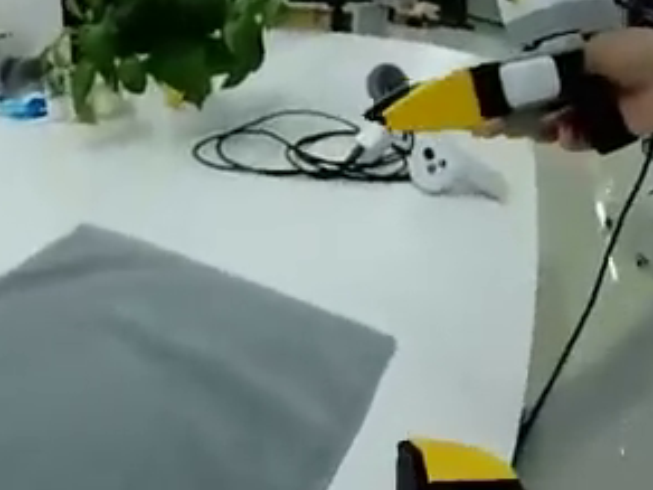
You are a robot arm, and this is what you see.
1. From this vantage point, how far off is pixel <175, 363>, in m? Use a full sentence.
From the viewpoint of this photo, pixel <175, 363> is 0.324 m away.
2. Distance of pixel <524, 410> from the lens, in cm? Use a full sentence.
The camera sees pixel <524, 410> at a depth of 32.7 cm.
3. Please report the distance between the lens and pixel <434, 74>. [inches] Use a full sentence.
Pixel <434, 74> sits 47.1 in from the camera.
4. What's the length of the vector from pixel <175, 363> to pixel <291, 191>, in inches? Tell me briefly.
Straight-line distance, pixel <175, 363> to pixel <291, 191>: 11.5 in.
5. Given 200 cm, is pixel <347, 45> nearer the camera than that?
yep
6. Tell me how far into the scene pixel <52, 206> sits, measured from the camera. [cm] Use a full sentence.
From where the picture was taken, pixel <52, 206> is about 48.8 cm away.
